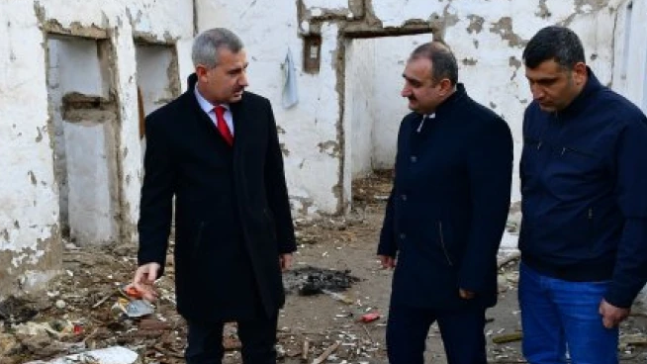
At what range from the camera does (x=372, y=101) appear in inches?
641

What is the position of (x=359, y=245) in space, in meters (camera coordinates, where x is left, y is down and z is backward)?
(-0.48, 0.86, -9.29)

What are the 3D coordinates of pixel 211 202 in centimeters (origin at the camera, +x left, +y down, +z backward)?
(56, 10, -346)

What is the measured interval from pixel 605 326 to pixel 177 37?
7936mm

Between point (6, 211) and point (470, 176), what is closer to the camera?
point (470, 176)

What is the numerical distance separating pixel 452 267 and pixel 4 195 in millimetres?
4682

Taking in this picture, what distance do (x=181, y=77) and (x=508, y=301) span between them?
550cm

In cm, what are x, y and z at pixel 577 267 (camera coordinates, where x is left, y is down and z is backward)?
(-114, 39, -311)

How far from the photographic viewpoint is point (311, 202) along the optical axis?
10.3m

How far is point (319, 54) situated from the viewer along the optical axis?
391 inches

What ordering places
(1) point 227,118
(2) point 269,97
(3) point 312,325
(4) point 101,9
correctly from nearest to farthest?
(1) point 227,118, (3) point 312,325, (4) point 101,9, (2) point 269,97

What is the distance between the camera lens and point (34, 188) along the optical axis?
6.76 m

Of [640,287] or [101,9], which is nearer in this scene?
[640,287]

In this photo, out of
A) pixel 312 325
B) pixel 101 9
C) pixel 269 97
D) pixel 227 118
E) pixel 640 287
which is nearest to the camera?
pixel 640 287

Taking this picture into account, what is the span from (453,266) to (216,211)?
1.20 m

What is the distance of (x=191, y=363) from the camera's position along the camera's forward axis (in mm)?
3611

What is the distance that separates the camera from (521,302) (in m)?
3.49

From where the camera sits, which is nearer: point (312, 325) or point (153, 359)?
point (153, 359)

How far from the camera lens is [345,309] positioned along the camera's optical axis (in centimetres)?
662

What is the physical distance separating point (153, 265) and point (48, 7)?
4.62 m

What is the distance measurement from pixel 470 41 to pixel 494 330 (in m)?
4.38

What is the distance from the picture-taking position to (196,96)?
11.5 feet

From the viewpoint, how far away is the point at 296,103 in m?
10.1
